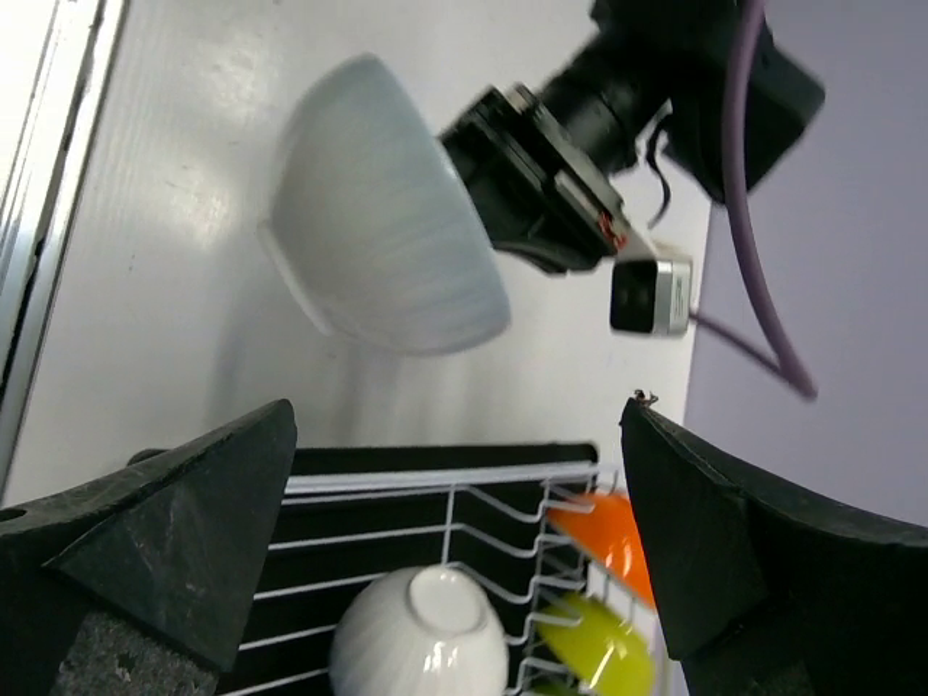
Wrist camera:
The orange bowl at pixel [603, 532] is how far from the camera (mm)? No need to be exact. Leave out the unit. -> 436
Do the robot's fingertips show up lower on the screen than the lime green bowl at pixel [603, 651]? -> no
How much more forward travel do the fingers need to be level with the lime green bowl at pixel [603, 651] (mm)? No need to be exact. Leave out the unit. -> 17
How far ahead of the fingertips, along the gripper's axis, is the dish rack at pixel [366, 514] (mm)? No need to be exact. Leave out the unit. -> 82
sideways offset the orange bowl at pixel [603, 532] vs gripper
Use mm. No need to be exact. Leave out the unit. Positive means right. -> 103
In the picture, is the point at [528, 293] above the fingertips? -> yes
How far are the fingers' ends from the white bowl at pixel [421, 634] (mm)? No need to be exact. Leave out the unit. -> 239
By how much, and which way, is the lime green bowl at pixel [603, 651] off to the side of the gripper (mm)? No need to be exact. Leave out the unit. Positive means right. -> 104
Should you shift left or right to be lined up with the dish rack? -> left
